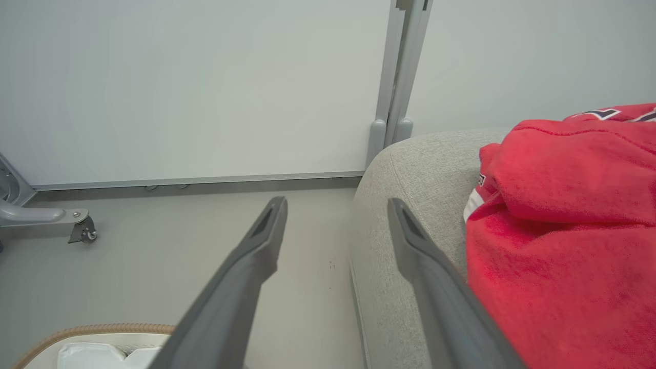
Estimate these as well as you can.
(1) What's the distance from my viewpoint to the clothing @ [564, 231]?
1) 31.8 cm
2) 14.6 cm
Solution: 2)
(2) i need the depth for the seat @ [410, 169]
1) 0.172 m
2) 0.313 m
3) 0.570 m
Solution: 2)
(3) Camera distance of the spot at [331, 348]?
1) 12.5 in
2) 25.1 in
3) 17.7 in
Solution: 3)
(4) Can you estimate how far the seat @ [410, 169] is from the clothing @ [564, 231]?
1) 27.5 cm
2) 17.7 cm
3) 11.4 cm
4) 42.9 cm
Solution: 2)
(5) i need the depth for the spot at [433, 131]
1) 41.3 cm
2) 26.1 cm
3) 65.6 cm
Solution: 3)
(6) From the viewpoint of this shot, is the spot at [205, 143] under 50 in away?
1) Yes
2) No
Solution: 1)
